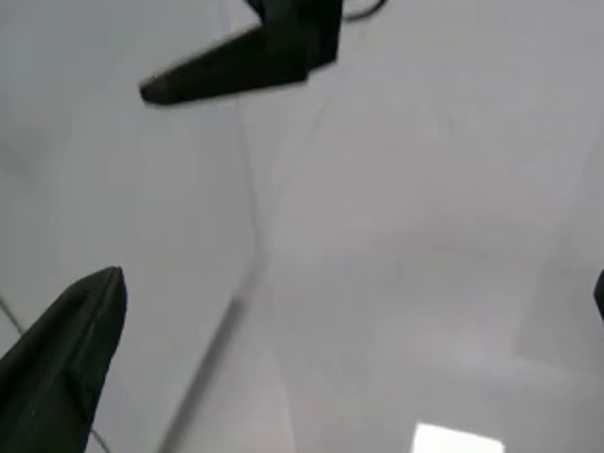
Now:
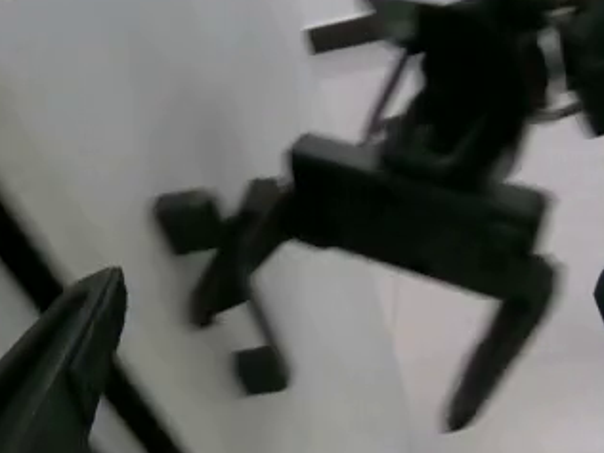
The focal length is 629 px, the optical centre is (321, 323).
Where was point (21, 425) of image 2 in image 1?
on the gripper
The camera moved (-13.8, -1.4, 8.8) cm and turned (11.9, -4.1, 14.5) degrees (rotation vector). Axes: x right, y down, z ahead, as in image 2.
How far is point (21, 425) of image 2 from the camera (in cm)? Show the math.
In image 1: it moves with the camera, so can't triangulate
Depth ≈ 8.7 cm
